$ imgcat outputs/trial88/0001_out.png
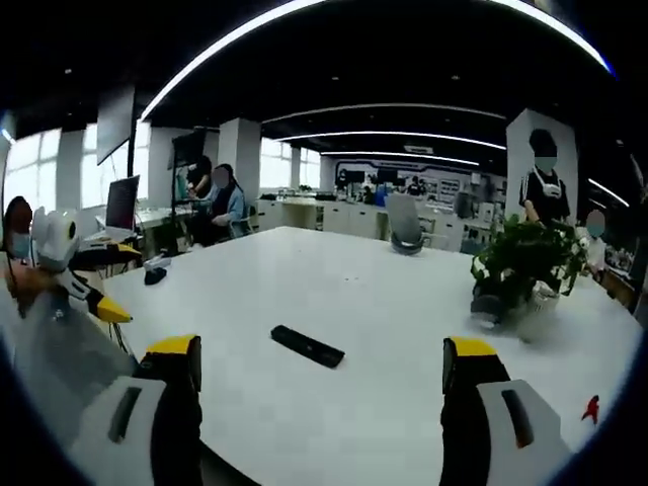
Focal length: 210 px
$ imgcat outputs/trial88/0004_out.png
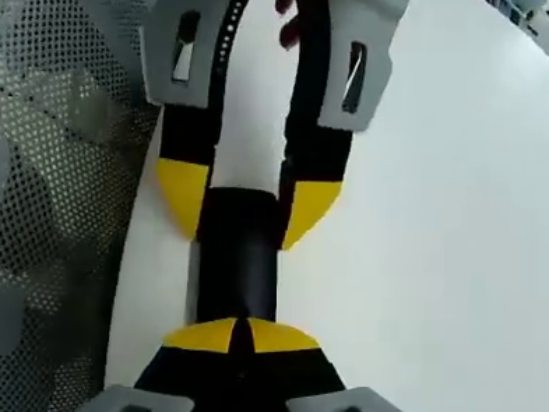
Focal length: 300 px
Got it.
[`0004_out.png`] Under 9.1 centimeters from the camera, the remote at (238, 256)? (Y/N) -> N.
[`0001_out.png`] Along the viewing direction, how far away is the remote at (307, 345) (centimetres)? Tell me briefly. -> The depth is 36.2 centimeters.
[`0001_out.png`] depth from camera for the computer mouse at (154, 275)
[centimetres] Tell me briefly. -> 54.2 centimeters, roughly.
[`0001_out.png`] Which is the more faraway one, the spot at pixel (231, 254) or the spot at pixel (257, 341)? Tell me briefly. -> Farther: the spot at pixel (231, 254)
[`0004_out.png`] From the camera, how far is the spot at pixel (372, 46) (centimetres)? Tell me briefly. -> I'd estimate 9.2 centimeters.
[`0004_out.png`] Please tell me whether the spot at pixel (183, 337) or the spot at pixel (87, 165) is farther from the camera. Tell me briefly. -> The spot at pixel (87, 165) is the more distant one.
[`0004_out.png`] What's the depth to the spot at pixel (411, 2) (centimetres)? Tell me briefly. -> About 30.6 centimeters from the camera.
